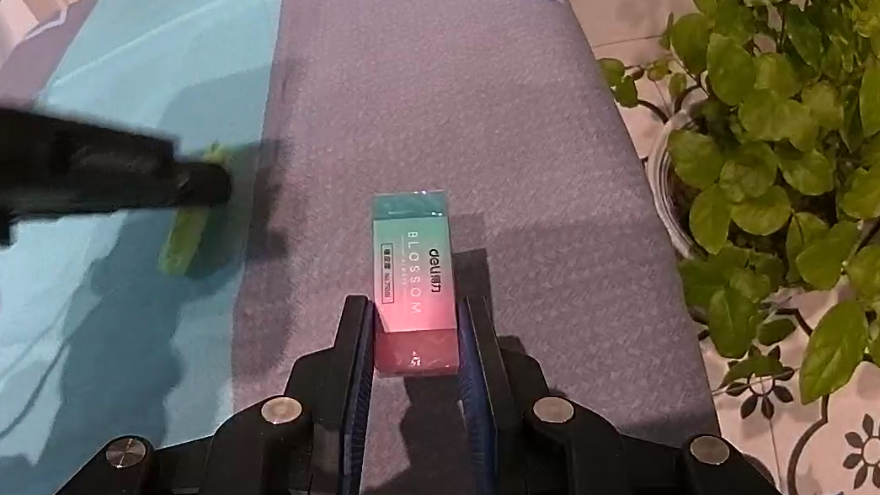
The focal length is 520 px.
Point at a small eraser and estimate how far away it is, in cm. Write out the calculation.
Position in the image: (411, 239)
Edge pixels: (373, 284), (453, 282)
Span in pixels = √((453 - 373)² + (284 - 282)²) = 80 px
Real span ≈ 2.0 cm
Distance = focal length · real span / span in pixels = 520 · 2.0 / 80 = 13.0 cm
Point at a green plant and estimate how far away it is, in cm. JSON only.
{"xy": [832, 79], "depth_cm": 32.0}
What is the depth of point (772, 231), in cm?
36.5
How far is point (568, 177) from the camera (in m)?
0.18
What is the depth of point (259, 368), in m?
0.17
